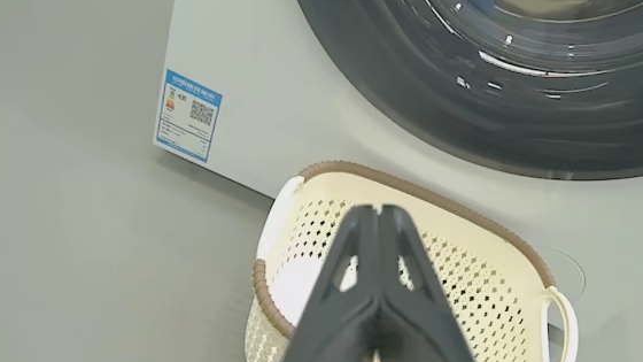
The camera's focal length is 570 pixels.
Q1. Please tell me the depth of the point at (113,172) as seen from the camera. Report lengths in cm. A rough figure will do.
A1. 65 cm

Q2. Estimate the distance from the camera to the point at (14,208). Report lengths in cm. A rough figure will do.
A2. 59 cm

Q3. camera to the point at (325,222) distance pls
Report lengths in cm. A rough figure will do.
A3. 61 cm

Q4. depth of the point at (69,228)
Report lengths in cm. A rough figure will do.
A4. 59 cm

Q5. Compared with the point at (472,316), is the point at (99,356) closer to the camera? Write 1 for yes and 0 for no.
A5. 1

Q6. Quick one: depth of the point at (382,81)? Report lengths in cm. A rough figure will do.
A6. 48 cm

